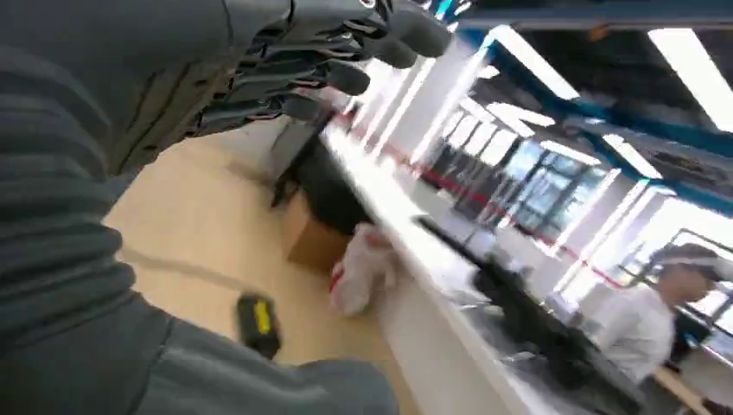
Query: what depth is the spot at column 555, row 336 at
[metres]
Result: 0.371
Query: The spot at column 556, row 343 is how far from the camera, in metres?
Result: 0.371
